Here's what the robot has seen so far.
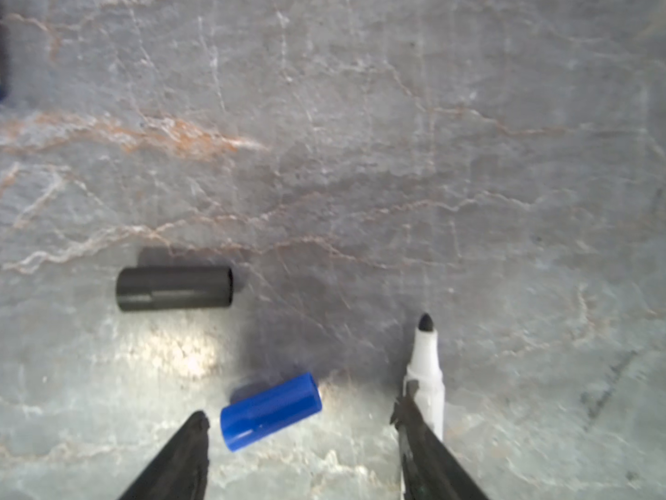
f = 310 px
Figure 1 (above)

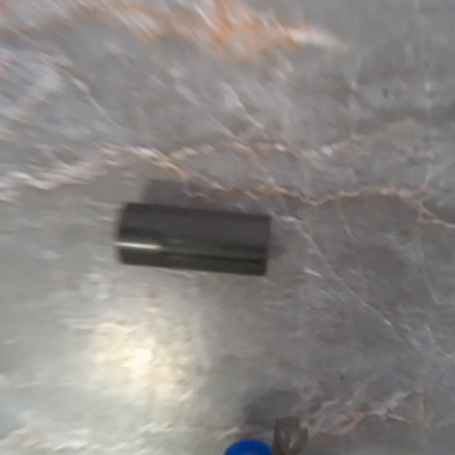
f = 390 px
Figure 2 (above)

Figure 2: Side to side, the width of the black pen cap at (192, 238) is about 1.2cm.
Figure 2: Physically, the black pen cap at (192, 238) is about 3.3cm in length.
